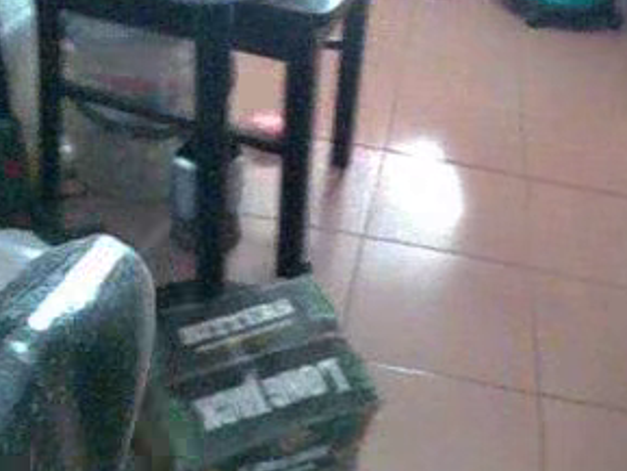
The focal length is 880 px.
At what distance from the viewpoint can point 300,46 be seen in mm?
1027

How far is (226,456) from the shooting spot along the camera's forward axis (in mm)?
876

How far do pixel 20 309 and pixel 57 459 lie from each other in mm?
13

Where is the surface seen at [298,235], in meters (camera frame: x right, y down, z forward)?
(-0.017, 0.000, 1.193)

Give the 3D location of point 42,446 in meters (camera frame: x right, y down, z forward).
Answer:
(-0.022, 0.017, 0.073)

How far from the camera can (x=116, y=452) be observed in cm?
9.2

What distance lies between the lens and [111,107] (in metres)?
1.174

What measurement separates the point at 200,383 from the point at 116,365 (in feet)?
2.730

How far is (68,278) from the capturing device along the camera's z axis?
0.086 metres

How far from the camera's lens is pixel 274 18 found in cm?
101.3

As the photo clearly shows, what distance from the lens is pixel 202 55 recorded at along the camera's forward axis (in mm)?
855

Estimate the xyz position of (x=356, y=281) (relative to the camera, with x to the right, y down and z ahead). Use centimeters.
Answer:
(6.5, 6.5, 126.7)

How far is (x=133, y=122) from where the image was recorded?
3.991 ft

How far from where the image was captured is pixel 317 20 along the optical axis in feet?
3.319
